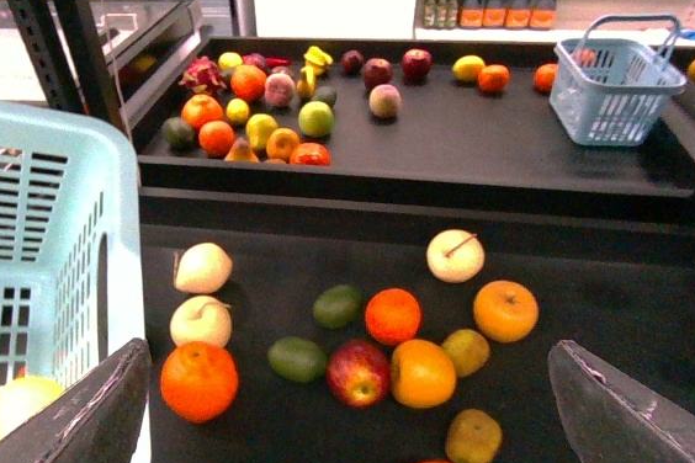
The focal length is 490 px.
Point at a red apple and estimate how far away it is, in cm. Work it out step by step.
Position in the image: (357, 372)
Opposite edges: (358, 339), (358, 406)
Size in pixels = 406 - 339 = 67 px
Real size: about 8.5 cm
Depth = focal length * real size / size in pixels = 490 * 8.5 / 67 = 62.2 cm
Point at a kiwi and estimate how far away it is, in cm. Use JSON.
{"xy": [475, 438], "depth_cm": 56.3}
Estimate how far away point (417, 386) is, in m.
0.61
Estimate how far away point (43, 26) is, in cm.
71.3
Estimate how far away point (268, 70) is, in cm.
145.0
